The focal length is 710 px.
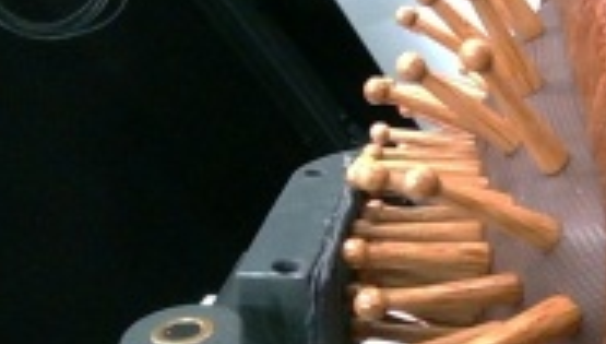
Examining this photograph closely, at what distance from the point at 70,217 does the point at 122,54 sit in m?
0.32

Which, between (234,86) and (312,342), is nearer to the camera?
(312,342)

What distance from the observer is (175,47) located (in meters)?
1.49

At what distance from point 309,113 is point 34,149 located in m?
0.50

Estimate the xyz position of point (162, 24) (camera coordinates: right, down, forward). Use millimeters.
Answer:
(-263, -290, 1478)

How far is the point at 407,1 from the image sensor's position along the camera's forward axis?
62.15 inches

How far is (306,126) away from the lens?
152.7 centimetres

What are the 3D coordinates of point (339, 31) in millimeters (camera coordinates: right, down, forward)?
(78, -281, 1430)

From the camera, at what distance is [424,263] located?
95 millimetres

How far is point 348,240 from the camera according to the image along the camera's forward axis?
96 mm

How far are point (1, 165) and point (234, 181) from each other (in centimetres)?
42.3

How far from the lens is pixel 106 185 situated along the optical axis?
142.5 cm

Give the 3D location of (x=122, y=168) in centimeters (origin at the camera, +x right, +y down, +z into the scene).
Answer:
(-32.6, -0.7, 144.3)

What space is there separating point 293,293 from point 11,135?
1.35 metres

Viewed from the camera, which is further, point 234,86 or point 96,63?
point 234,86

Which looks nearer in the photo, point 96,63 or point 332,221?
point 332,221

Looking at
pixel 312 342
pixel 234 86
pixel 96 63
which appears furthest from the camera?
pixel 234 86

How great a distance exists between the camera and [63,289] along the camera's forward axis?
4.507ft

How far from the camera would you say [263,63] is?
147.1 cm

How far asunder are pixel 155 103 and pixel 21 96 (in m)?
0.23

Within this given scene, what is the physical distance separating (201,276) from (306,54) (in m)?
0.50

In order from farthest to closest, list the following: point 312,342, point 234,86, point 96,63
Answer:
point 234,86 > point 96,63 > point 312,342

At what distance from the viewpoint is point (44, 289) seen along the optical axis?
1357 mm
